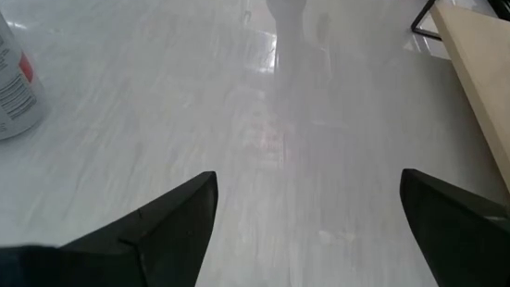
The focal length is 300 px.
Estimate the left/right move needed to align the gripper with the white can.
a: right: 6.5 inches
b: left: 6.5 inches
b
Check the wrist cam and decide if the hand goes up or down to aim at the white can.
a: up
b: down
a
What's the forward offset of the white can from the fingertips along the tool axis?
a: 6.1 inches
b: 3.0 inches
b
